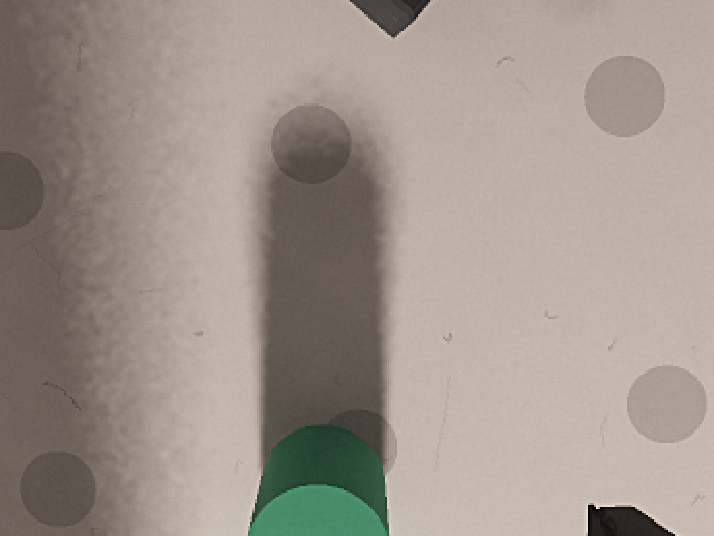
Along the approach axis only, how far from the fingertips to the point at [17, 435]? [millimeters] Projected onto the approach axis, the distance from the fingertips to the point at [17, 435] comes to 44 millimeters.
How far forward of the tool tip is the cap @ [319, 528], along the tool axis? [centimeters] For the fingertips to be even with the cap @ [319, 528], the arm must advance 1.5 centimeters.
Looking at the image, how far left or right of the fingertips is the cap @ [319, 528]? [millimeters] The off-center distance of the cap @ [319, 528] from the gripper centerline is 12 millimeters right.
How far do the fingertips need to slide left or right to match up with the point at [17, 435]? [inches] Centering the tool tip on the point at [17, 435] calls for a sideways translation of 1.7 inches left.
